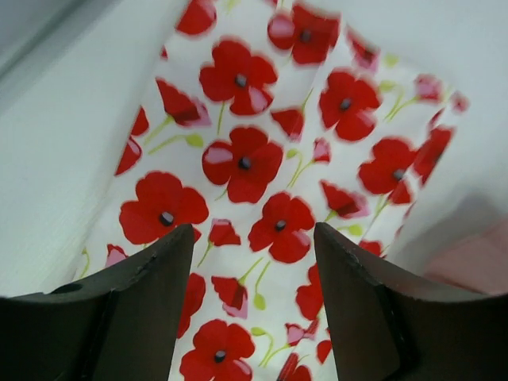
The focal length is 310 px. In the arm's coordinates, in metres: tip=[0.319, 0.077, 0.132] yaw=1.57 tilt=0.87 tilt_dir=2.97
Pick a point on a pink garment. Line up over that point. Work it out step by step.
Pink garment: pixel (473, 265)
Spot straight below the gripper: (227, 210)
Gap right in the picture ~ 0.204 m
Gap up in the picture ~ -0.047 m
Picture right, in the arm's axes = (cos(yaw), sin(yaw)) = (cos(1.57), sin(1.57)) = (0.001, 1.000)
Picture up, in the arm's axes = (-sin(yaw), cos(yaw)) = (-1.000, 0.001)
Move = gap right * picture right + gap up * picture up = 0.204 * (0.001, 1.000) + (-0.047) * (-1.000, 0.001) = (0.047, 0.204) m
Goal = tip + move = (0.319, 0.077) + (0.047, 0.204) = (0.366, 0.281) m
Distance to move = sqrt(0.047**2 + 0.204**2) = 0.209 m
Lined up before the move (within 0.02 m)? 0.209 >= 0.02, so no
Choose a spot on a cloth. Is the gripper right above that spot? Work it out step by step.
Cloth: pixel (278, 126)
Spot straight below the gripper: (227, 210)
Gap right in the picture ~ 0.042 m
Gap up in the picture ~ 0.070 m
Picture right, in the arm's axes = (cos(yaw), sin(yaw)) = (cos(1.57), sin(1.57)) = (0.001, 1.000)
Picture up, in the arm's axes = (-sin(yaw), cos(yaw)) = (-1.000, 0.001)
Move = gap right * picture right + gap up * picture up = 0.042 * (0.001, 1.000) + 0.070 * (-1.000, 0.001) = (-0.070, 0.042) m
Goal = tip + move = (0.319, 0.077) + (-0.070, 0.042) = (0.249, 0.119) m
Distance to move = sqrt((-0.070)**2 + 0.042**2) = 0.082 m
Lined up (within 0.02 m)? 0.082 >= 0.02, so no
